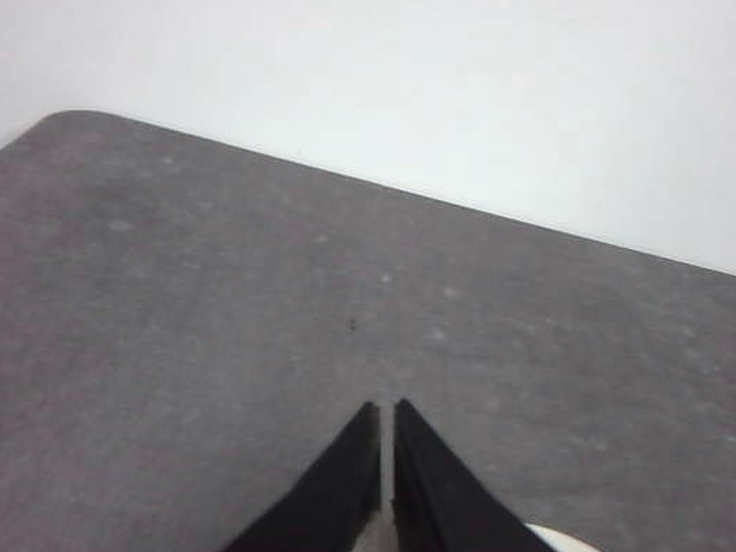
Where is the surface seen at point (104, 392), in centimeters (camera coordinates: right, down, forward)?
(-16.5, 7.3, 40.9)

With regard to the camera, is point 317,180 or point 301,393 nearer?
point 301,393

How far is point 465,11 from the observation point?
2.114ft

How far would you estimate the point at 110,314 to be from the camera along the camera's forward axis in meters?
0.466

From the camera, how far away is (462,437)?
0.458 metres

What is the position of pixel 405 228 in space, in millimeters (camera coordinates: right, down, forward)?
(41, -51, 689)

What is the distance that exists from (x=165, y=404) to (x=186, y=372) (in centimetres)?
3.2

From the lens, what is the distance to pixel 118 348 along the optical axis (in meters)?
0.442

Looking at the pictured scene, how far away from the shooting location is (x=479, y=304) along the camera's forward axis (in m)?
0.604

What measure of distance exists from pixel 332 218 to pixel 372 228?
0.043 m

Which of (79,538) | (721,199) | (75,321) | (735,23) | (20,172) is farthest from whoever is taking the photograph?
(721,199)

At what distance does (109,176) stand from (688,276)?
2.201ft

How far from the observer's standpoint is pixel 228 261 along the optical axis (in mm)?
556

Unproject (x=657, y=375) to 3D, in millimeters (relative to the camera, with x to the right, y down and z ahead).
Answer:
(269, 92, 589)

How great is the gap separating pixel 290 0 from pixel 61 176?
0.279 metres

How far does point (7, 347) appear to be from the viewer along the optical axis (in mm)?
419

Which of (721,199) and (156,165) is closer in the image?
(156,165)

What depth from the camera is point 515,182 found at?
755mm

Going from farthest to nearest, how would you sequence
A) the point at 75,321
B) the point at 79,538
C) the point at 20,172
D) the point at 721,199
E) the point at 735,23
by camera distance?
the point at 721,199, the point at 735,23, the point at 20,172, the point at 75,321, the point at 79,538

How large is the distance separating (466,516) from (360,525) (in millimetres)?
20

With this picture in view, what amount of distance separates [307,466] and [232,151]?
1.415ft

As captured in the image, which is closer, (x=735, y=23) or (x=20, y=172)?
(x=20, y=172)

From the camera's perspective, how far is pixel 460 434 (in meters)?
0.460
